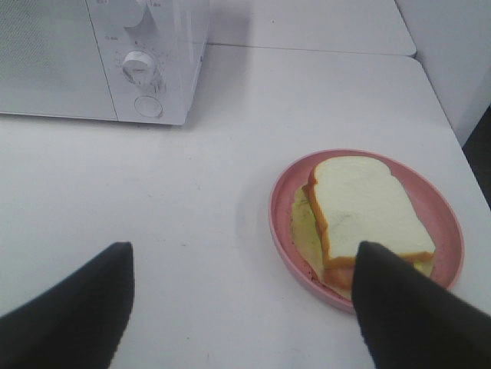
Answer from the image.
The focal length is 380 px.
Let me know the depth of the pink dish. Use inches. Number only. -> 17.4
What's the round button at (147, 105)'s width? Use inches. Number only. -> 1.4
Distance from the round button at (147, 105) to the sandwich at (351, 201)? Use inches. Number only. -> 11.3
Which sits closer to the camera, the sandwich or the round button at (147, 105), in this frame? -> sandwich
